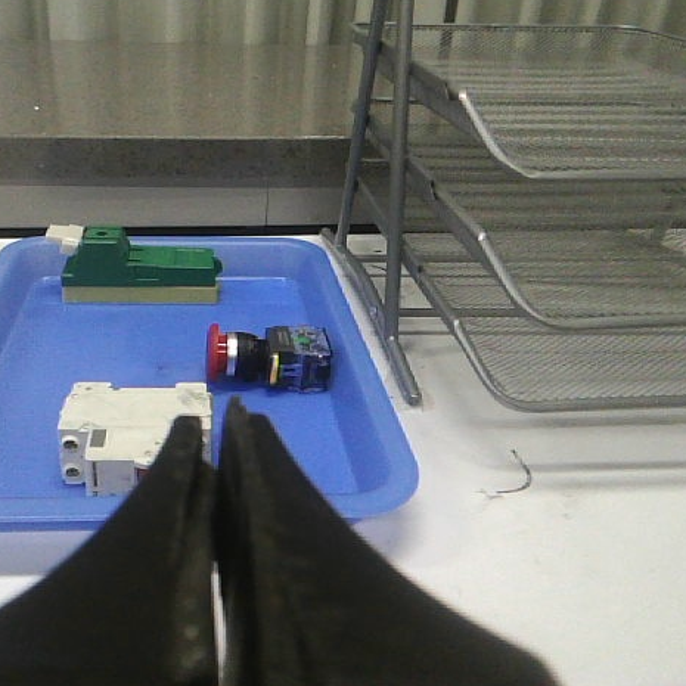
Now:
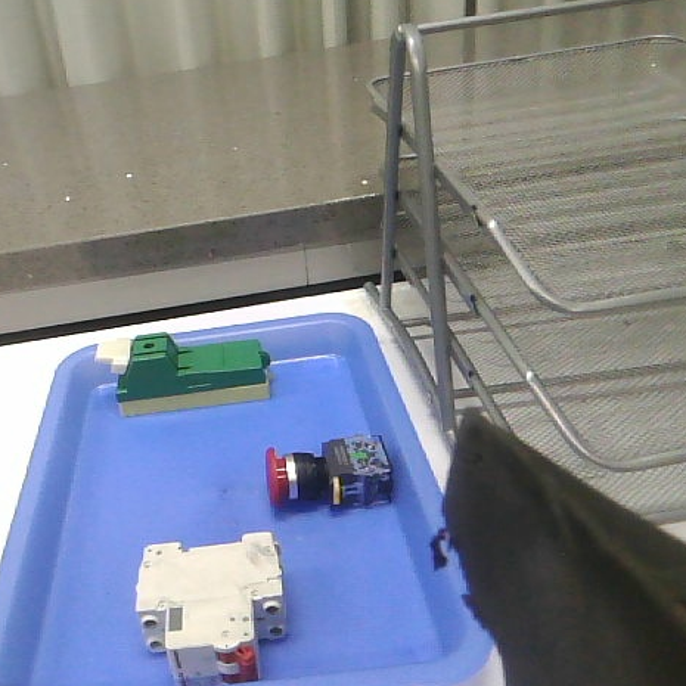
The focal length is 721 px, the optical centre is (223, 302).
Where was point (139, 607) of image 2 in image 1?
[61, 427]
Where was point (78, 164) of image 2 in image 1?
[51, 89]
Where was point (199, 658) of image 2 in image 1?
[118, 476]
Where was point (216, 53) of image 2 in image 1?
[201, 31]
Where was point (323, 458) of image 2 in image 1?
[266, 340]
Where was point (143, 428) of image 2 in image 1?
[84, 314]
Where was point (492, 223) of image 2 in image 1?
[462, 94]
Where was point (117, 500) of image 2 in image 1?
[48, 366]
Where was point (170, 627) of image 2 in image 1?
[91, 444]
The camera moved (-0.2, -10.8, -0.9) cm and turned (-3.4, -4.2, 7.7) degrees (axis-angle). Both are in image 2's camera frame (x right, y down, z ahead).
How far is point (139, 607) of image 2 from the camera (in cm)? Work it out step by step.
Same point in image 1: (61, 427)
Lens distortion: small
Corrected for the turn = (61, 427) rotated by (3.4, 4.2, -7.7) degrees = (132, 399)
Shift in y = 399 - 607 = -208 px
Pixels from centre = 399 - 302 = 97 px
Depth = (focal length · move down - pixels from centre · move ahead) / shift = (721 · (-10.8) - 97 · (-0.9)) / (-208) = (-7786.8 - (-87.3)) / (-208) = -7699.5 / (-208) = 37.0 cm
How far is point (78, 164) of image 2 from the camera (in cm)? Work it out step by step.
Same point in image 1: (51, 89)
Lens distortion: small
Corrected for the turn = (51, 89) rotated by (3.4, 4.2, -7.7) degrees = (73, 67)
Shift in y = 67 - 164 = -97 px
Pixels from centre = 67 - 302 = -235 px
Depth = (focal length · move down - pixels from centre · move ahead) / shift = (721 · (-10.8) - (-235) · (-0.9)) / (-97) = (-7786.8 - 211.5) / (-97) = -7998.3 / (-97) = 82.5 cm
